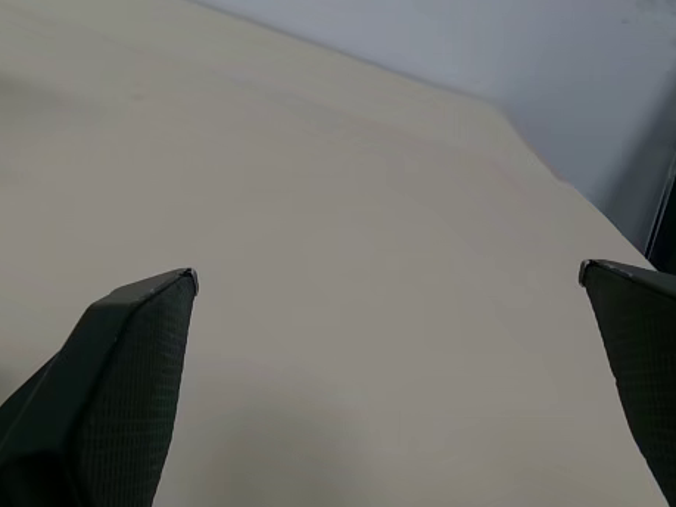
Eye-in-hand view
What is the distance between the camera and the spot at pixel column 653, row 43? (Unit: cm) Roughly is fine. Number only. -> 71
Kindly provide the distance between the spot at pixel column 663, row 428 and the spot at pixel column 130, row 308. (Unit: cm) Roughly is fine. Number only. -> 8
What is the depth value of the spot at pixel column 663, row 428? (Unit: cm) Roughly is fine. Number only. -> 8
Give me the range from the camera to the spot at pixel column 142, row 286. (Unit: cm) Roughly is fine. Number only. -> 9
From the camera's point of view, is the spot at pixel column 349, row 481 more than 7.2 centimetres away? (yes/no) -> yes
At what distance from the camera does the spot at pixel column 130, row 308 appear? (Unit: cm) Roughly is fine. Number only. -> 8
